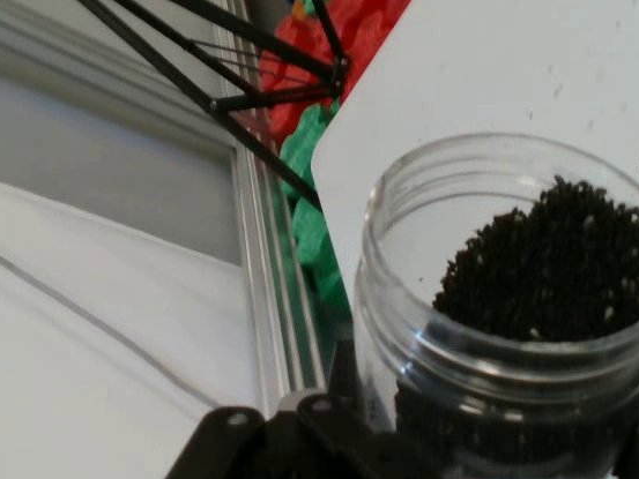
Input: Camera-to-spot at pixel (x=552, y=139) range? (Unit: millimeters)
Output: 476 millimeters.
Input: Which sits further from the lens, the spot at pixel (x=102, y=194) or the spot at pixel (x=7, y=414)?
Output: The spot at pixel (x=102, y=194).
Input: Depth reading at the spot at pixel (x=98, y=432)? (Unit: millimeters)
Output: 635 millimeters.
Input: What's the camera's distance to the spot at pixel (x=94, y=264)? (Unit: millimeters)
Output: 786 millimeters.
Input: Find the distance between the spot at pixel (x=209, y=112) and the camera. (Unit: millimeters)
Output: 773 millimeters.
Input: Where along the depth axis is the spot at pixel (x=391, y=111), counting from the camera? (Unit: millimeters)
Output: 681 millimeters.
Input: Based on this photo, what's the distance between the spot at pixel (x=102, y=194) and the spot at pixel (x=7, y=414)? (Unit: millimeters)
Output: 351 millimeters.
